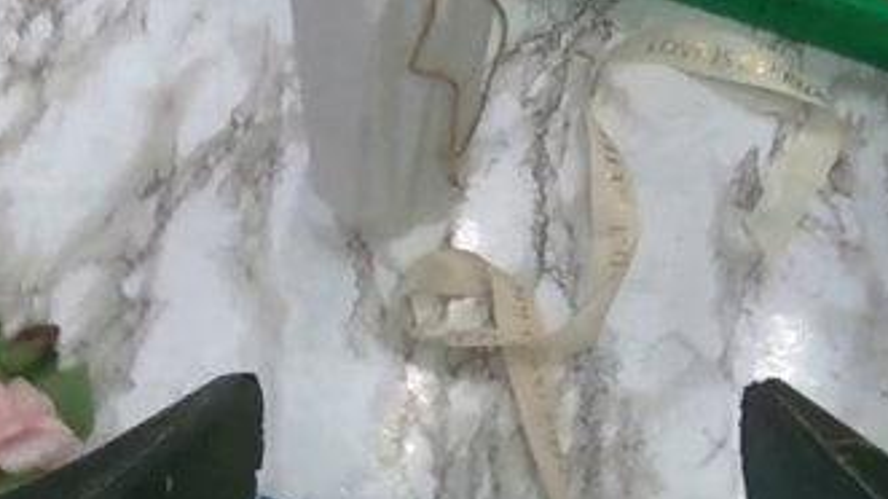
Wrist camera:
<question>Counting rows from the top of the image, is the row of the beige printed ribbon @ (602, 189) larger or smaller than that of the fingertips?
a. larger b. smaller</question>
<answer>b.</answer>
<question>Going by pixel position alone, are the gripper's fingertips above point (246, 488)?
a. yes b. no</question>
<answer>a.</answer>
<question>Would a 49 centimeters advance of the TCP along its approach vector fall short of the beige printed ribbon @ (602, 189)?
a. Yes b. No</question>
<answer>b.</answer>
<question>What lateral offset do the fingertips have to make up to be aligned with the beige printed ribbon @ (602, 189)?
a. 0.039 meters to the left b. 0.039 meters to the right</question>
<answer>b.</answer>
